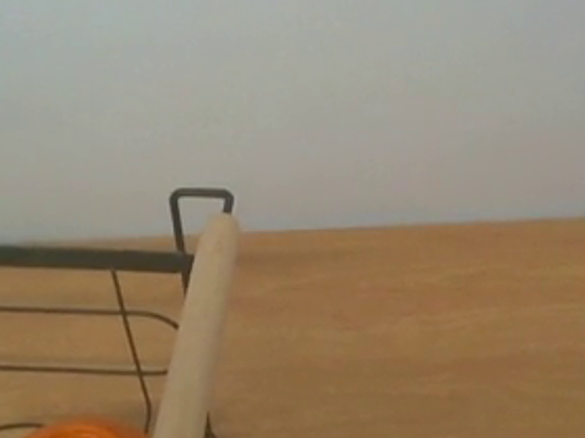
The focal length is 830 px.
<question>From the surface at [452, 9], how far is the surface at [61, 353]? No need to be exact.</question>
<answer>36 cm</answer>
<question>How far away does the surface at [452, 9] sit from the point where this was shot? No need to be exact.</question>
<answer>57 cm</answer>
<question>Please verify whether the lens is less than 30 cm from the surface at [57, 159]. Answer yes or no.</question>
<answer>No</answer>
